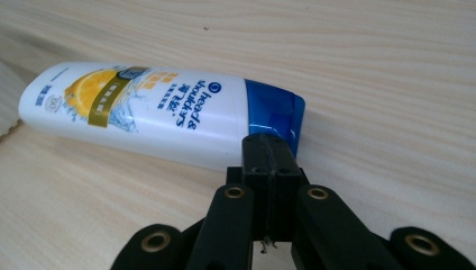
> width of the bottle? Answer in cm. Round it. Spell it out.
five centimetres
